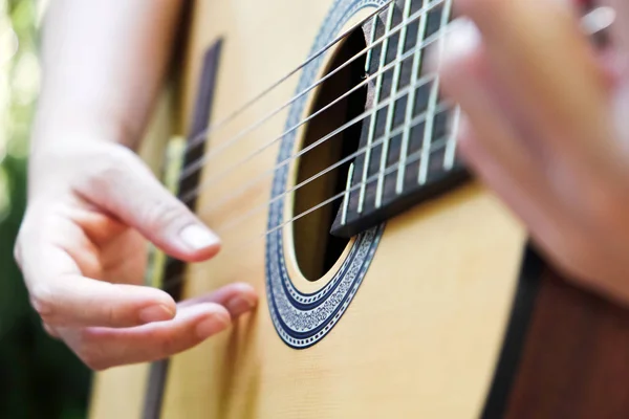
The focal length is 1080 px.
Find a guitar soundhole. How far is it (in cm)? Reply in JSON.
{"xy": [326, 156], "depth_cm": 35.7}
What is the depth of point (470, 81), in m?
0.24
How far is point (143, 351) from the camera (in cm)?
38.8
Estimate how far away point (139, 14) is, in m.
0.48
